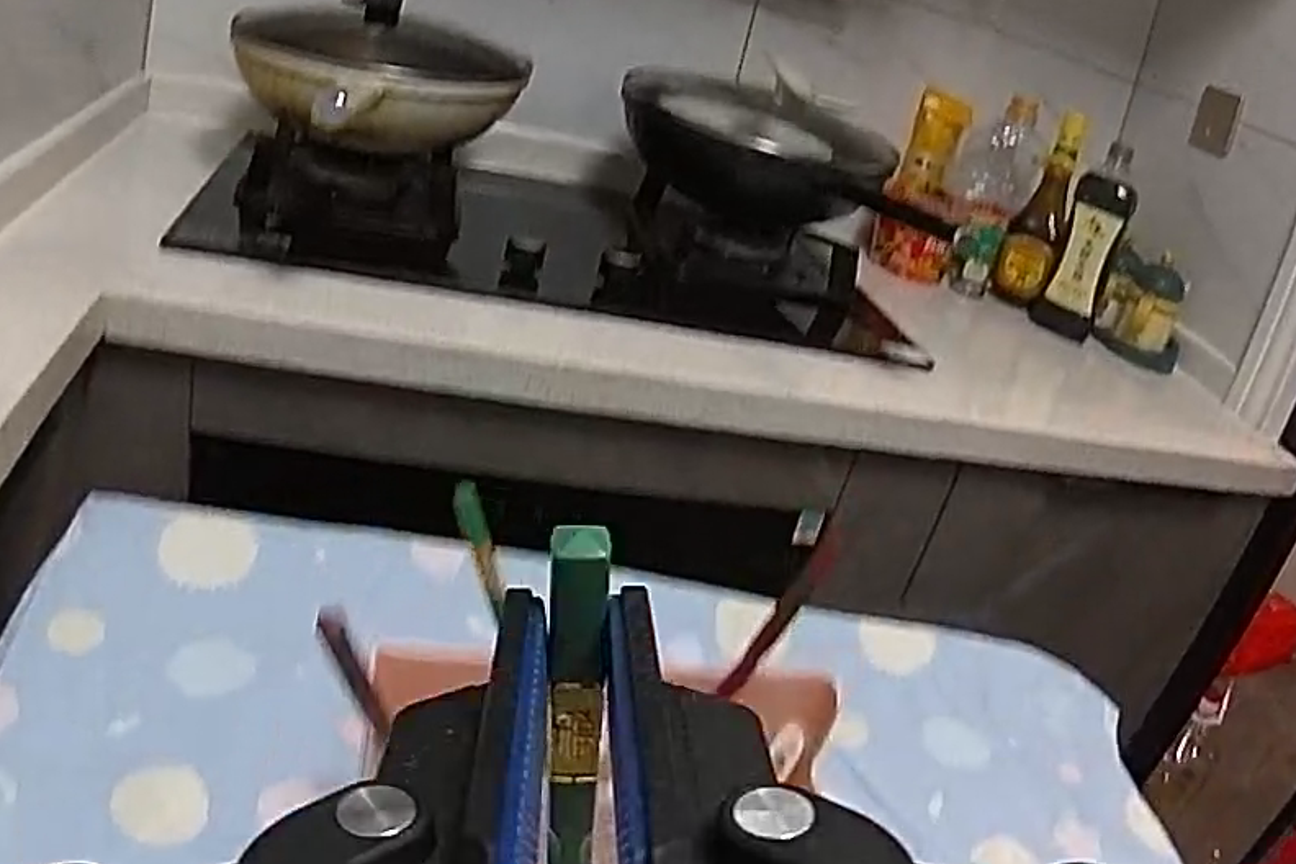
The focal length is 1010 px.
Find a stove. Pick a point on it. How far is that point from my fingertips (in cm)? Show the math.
Where the fingertips would meet: at (573, 615), depth ~ 13.1 cm
Stove: at (295, 203), depth ~ 96.0 cm
Ahead = object depth - fingertip depth = 96.0 - 13.1 = 82.9 cm
Right of the fingertips ~ -27.6 cm
Down from the fingertips ~ -18.2 cm
Distance = sqrt(ahead**2 + right**2 + down**2) = sqrt(82.9**2 + (-27.6)**2 + (-18.2)**2) = 89.2 cm
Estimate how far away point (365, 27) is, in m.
0.958
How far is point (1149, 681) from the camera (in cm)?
113.8
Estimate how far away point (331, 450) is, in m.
0.831
